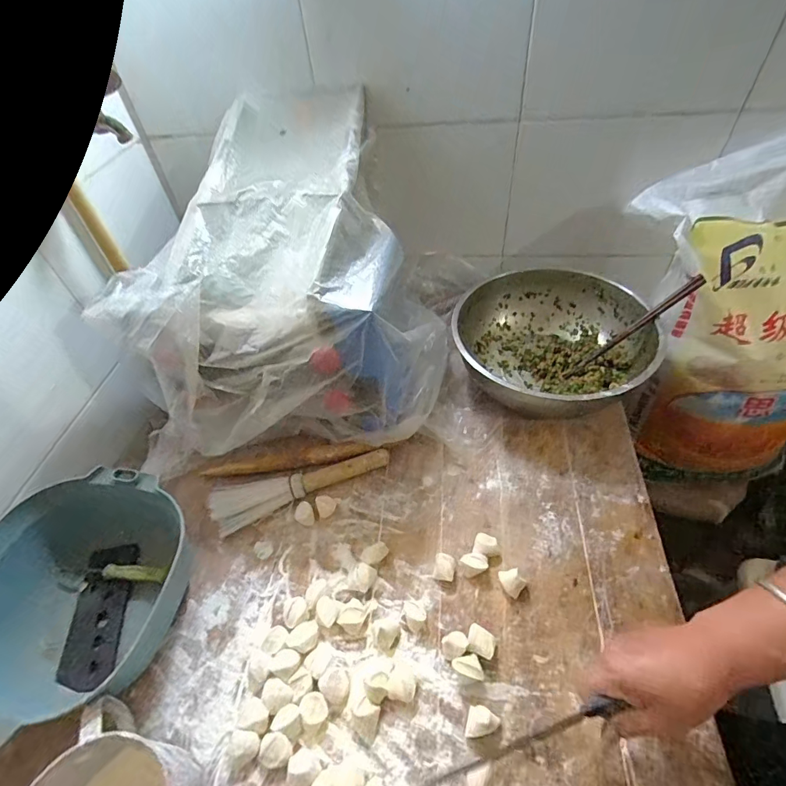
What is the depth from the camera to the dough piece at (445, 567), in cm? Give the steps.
Opposite edges: (443, 552), (443, 582)
Physical size across the line of sight ≈ 3.6 cm
Apparent size = 582 - 552 = 30 px
Focal length ≈ 440 px
Depth = focal length · physical size / apparent size = 440 · 3.6 / 30 = 52.8 cm
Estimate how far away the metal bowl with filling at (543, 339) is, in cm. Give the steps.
Opposite edges: (454, 343), (664, 343)
Physical size across the line of sight ≈ 34.1 cm
Apparent size = 664 - 454 = 210 px
Depth = focal length · physical size / apparent size = 440 · 34.1 / 210 = 71.4 cm
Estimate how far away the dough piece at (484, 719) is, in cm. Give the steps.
Opposite edges: (466, 722), (501, 721)
Physical size across the line of sight ≈ 3.5 cm
Apparent size = √((501 - 466)² + (722 - 721)²) = 35 px
Depth = focal length · physical size / apparent size = 440 · 3.5 / 35 = 44.0 cm
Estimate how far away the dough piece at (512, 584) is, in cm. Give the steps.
Opposite edges: (498, 571), (517, 599)
Physical size across the line of sight ≈ 4.0 cm
Apparent size = √((517 - 498)² + (599 - 571)²) = 34 px
Depth = focal length · physical size / apparent size = 440 · 4.0 / 34 = 51.8 cm
